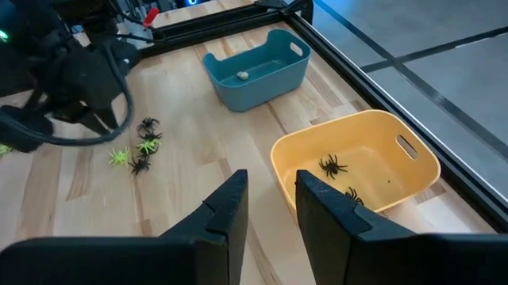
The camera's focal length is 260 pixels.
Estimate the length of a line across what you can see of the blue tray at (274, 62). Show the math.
True size ≈ 15.9 cm
Edge pixels: (214, 87), (307, 45)
Apparent size = √((307 − 214)² + (87 − 45)²) = 102 px
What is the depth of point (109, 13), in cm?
44.7
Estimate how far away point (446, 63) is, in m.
1.713
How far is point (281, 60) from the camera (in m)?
0.455
